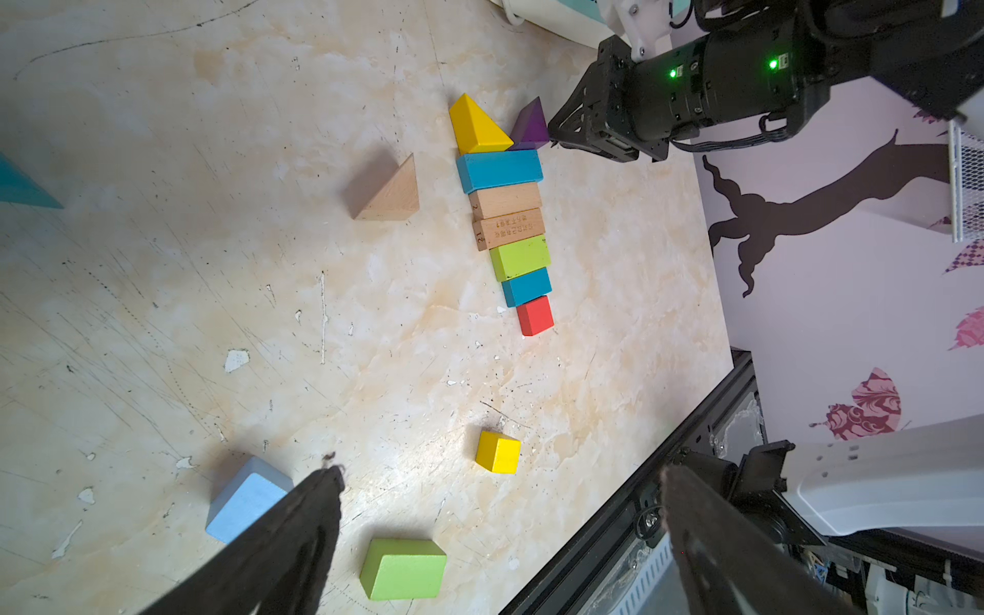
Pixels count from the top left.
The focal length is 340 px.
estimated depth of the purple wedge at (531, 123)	0.326 metres
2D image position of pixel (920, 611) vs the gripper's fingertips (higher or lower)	lower
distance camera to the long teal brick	0.315 metres
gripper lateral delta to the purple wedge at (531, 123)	right: 0.035 metres
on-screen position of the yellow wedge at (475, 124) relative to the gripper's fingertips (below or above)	above
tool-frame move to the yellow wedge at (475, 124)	left: 0.016 metres / up: 0.077 metres / forward: 0.253 metres
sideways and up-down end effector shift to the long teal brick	right: 0.005 metres / up: 0.041 metres
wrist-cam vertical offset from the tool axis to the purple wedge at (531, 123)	up: 0.076 metres
